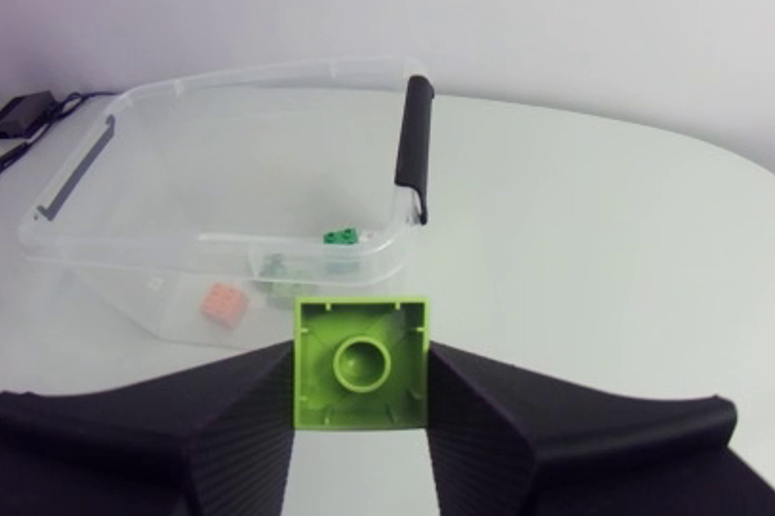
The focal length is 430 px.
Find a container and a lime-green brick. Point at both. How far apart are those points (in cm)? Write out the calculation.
Container: at (235, 164), depth ≈ 38.4 cm
Lime-green brick: at (360, 334), depth ≈ 10.2 cm
Difference in the image plane ≈ 15.0 cm
Depth difference = 38.4 - 10.2 = 28.2 cm
Total distance = √(difference in the image plane² + depth difference²) = √(15.0² + 28.2²) = 31.9 cm
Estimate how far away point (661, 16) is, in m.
0.377
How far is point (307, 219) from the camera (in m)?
0.420
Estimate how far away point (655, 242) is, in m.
0.367
